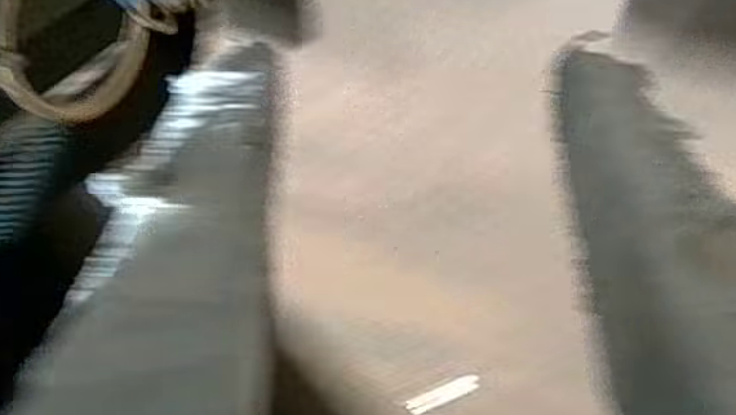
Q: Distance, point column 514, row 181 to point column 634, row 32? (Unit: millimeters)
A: 69mm.
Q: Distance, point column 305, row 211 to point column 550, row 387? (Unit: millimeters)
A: 119mm.
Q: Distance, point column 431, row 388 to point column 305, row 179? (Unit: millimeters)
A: 113mm.
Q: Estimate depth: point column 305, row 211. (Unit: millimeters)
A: 338mm.
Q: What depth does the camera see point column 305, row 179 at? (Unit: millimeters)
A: 327mm.
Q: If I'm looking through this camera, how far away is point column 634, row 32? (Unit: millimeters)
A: 231mm.
